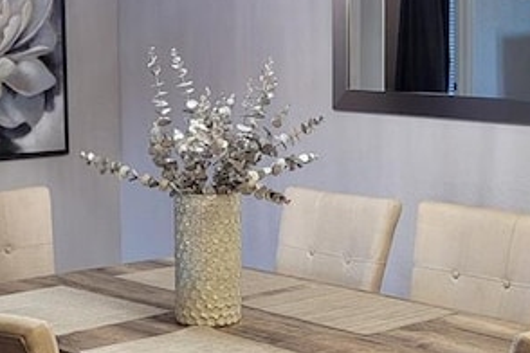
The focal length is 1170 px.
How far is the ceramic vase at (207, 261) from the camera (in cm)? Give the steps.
Opposite edges: (207, 195), (209, 328)
True size ≈ 31.4 cm
Size in the image = √((209 - 207)² + (328 - 195)²) = 133 px
Depth = focal length · true size / size in the image = 1170 · 31.4 / 133 = 276.2 cm
